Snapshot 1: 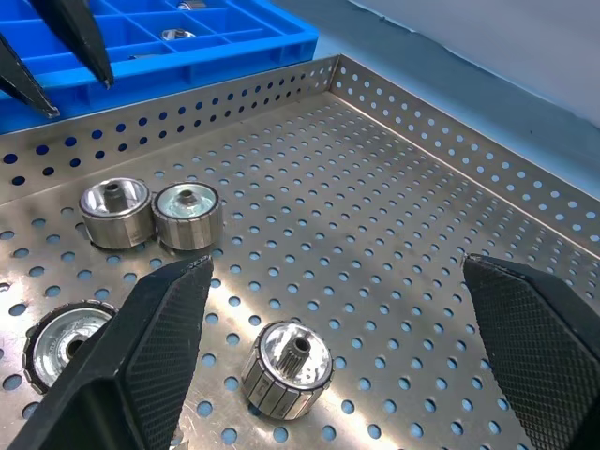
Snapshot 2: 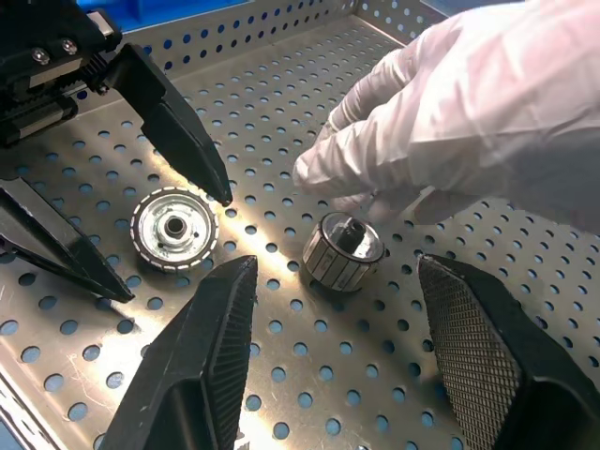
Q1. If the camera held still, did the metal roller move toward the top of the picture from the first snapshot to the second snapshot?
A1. yes

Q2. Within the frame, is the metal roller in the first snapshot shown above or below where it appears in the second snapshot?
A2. below

